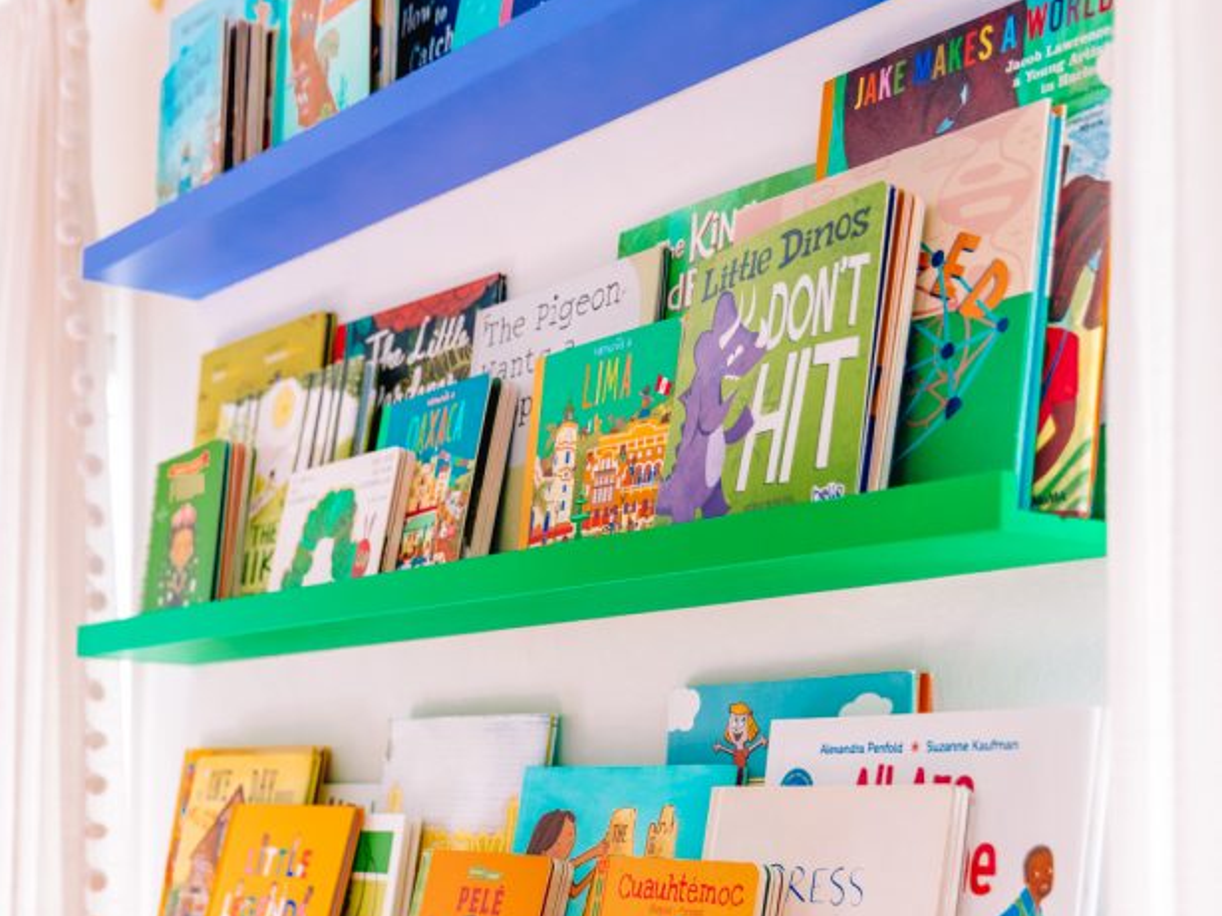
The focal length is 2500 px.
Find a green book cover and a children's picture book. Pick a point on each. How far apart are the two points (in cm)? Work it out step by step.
Green book cover: at (783, 362), depth ≈ 131.5 cm
Children's picture book: at (984, 88), depth ≈ 130.5 cm
Difference across the image ≈ 17.5 cm
Depth difference = 131.5 - 130.5 = 1.0 cm
Straight-line distance = sqrt(difference across the image^2 + depth difference^2) = sqrt(17.5^2 + 1.0^2) = 17.5 cm
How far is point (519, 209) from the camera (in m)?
1.663
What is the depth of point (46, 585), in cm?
207.3
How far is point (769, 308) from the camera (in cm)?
133.0
